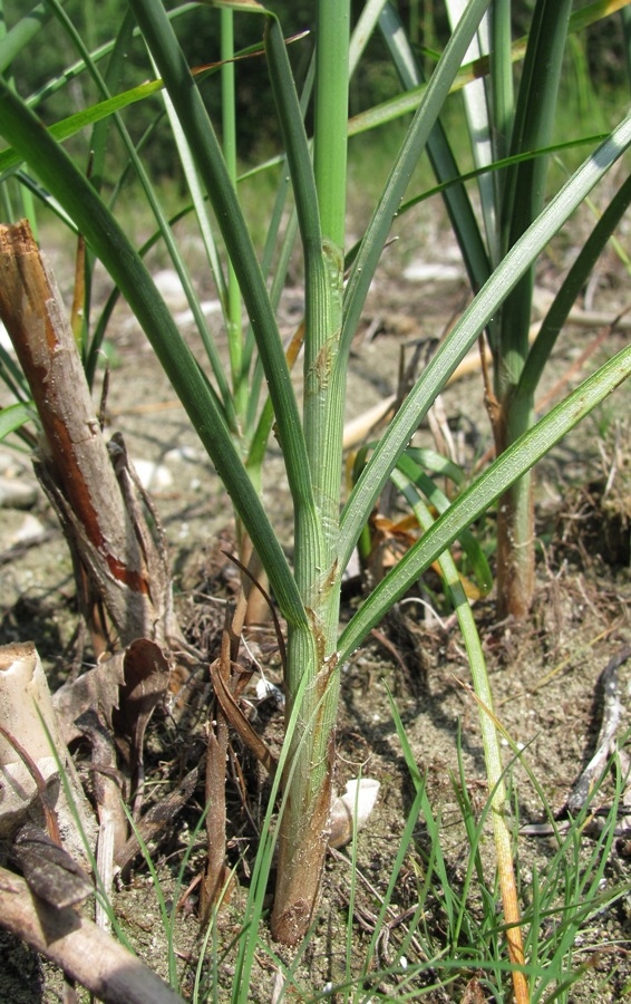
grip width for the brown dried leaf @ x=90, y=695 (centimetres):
1.3
